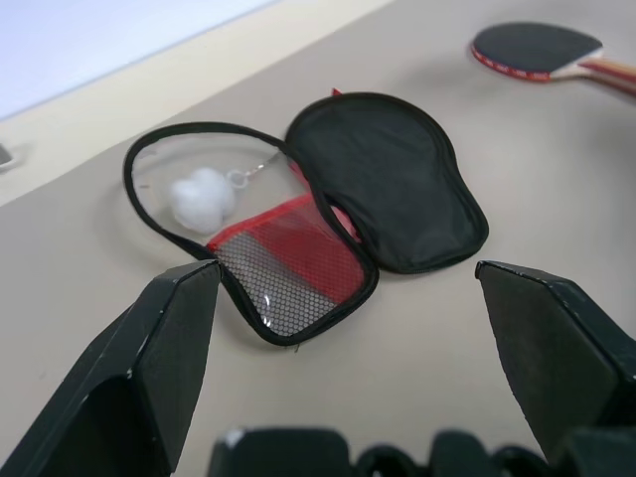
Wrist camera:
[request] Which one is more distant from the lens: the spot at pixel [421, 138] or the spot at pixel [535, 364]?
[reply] spot at pixel [421, 138]
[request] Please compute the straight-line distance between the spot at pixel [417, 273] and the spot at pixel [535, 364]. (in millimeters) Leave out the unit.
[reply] 206
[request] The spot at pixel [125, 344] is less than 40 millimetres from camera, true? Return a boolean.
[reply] false
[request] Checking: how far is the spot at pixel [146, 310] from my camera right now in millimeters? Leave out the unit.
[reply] 69
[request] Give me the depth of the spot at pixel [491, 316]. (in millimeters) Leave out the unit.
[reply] 99
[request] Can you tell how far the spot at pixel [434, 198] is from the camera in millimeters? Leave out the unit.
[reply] 324
